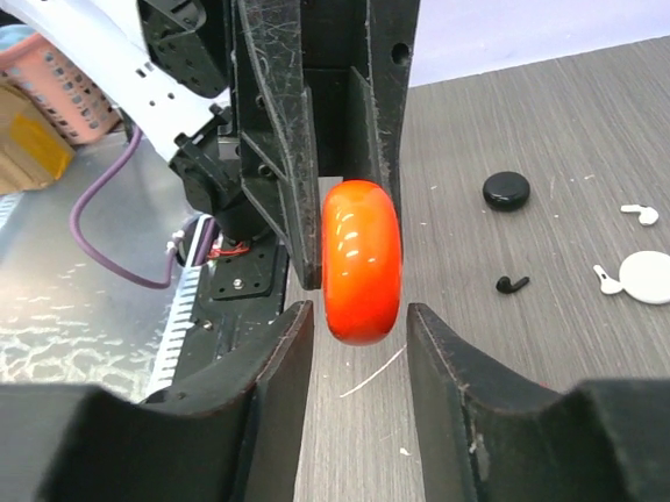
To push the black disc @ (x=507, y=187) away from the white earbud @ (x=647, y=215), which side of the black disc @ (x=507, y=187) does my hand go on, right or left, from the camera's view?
right
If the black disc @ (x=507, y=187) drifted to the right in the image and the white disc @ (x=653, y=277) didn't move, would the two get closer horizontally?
yes
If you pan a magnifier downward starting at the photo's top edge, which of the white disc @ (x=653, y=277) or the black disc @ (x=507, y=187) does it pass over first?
the black disc
